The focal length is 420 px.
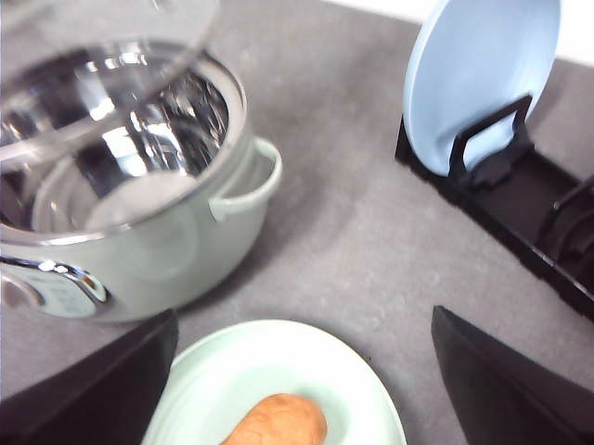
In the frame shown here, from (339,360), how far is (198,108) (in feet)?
0.860

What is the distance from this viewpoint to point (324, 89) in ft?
1.884

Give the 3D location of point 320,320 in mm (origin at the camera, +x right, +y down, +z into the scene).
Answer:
(14, 88, 373)

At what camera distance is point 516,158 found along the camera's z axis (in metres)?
0.456

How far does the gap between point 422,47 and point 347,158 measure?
0.565 ft

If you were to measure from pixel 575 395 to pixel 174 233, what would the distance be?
0.867 feet

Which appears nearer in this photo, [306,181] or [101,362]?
[101,362]

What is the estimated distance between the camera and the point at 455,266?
1.311 ft

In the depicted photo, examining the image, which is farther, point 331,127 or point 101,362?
point 331,127

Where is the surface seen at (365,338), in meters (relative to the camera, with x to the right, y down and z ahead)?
(0.052, 0.101, 0.361)

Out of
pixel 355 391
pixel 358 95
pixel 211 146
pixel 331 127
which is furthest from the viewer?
pixel 358 95

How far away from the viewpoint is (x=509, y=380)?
0.281ft

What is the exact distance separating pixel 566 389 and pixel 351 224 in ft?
1.164

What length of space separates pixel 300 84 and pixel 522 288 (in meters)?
0.380

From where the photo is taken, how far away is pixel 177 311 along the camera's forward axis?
38.4cm

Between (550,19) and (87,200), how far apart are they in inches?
19.45

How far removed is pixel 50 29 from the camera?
701mm

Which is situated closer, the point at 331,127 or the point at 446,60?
the point at 446,60

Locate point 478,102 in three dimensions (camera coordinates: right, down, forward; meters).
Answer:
(0.181, -0.125, 0.441)

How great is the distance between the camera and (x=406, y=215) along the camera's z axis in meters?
0.439

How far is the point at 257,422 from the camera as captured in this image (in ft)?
0.877

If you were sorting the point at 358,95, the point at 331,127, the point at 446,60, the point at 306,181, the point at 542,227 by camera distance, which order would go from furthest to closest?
the point at 358,95, the point at 331,127, the point at 306,181, the point at 446,60, the point at 542,227

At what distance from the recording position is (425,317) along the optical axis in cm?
37.0
